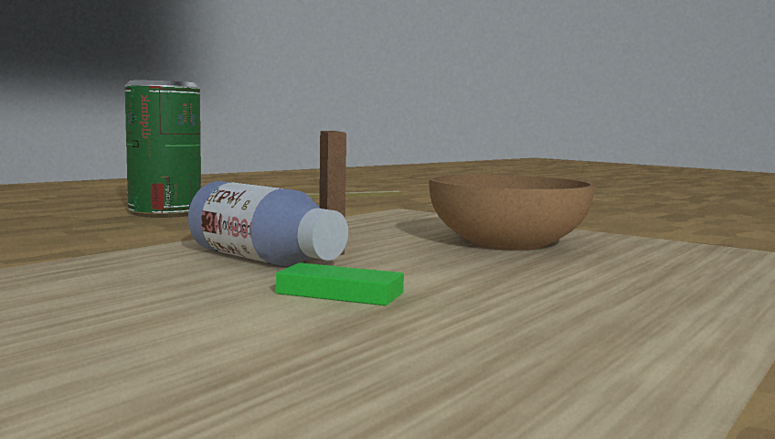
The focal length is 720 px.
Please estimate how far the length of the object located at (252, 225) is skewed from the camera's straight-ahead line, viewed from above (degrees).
50

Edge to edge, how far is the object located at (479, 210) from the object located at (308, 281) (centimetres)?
12.7

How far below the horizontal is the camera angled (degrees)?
8

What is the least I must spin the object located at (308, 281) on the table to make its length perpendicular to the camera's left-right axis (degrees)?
72

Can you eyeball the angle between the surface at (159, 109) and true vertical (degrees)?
0

